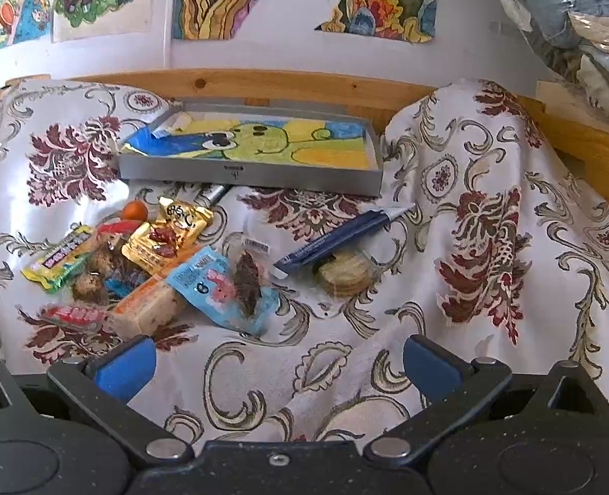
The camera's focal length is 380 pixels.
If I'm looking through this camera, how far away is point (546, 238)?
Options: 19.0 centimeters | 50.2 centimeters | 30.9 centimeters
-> 30.9 centimeters
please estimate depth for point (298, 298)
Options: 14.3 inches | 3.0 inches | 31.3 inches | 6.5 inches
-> 14.3 inches
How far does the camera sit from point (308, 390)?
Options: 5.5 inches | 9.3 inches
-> 9.3 inches
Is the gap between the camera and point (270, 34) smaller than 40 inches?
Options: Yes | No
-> Yes
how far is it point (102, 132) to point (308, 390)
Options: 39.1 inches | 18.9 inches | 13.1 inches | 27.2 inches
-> 18.9 inches
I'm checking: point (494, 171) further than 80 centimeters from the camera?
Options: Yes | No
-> No
